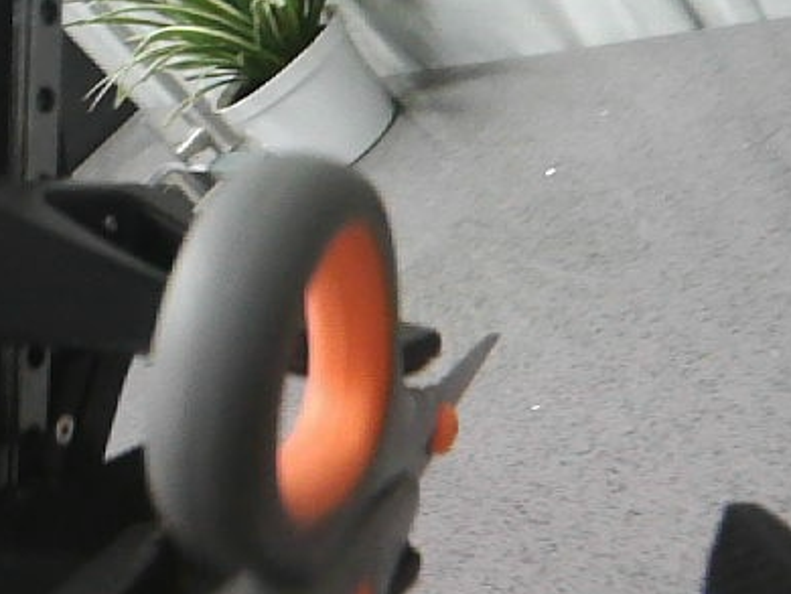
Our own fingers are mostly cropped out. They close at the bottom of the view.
Query: in my own camera frame should I move up or down so I'm pointing straight at the scissors at (291,528)
Result: Looks like up.
Query: right of the claw: the scissors at (291,528)?
Result: no
